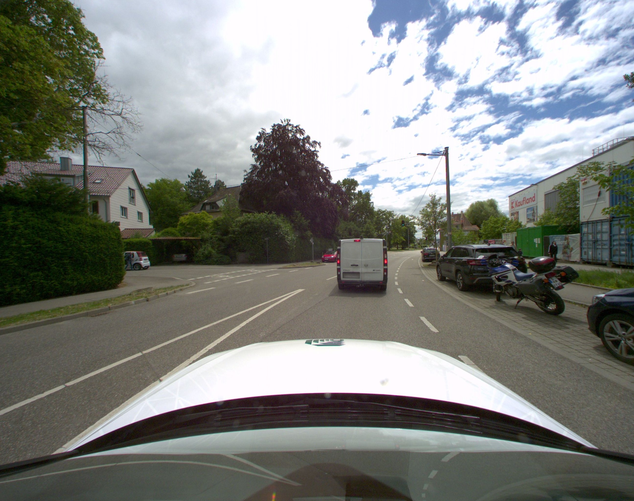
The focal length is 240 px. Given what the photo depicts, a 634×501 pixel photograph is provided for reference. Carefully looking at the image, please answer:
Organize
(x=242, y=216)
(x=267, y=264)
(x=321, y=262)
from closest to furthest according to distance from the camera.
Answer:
(x=267, y=264)
(x=242, y=216)
(x=321, y=262)

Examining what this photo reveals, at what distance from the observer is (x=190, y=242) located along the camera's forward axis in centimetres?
2849

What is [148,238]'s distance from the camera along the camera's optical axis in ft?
89.1

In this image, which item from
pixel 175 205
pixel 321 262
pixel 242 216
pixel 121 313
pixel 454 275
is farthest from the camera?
pixel 175 205

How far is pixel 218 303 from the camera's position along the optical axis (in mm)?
7075

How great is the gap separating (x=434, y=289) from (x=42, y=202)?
15134mm

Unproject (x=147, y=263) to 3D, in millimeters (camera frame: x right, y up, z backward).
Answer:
(-14919, -1179, -20303)

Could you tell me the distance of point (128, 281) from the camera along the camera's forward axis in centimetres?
1306

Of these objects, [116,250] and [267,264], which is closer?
[116,250]

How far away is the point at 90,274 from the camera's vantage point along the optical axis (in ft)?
32.2

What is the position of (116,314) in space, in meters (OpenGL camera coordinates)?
(-5.50, -1.73, -6.35)

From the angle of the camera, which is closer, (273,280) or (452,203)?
(273,280)

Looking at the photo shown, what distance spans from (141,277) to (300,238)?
18711mm

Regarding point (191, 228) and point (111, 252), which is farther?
point (191, 228)

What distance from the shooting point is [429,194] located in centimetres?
2010

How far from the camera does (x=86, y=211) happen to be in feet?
34.7

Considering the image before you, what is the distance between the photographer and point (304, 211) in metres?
31.7

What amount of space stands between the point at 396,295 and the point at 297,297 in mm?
3236

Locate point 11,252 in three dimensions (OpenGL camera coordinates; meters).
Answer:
(-10.15, -0.12, -7.77)

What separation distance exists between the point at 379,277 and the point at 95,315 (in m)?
8.38

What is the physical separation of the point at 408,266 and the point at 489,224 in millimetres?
31900

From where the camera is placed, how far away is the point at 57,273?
8.85 metres

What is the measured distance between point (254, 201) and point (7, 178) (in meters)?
28.1
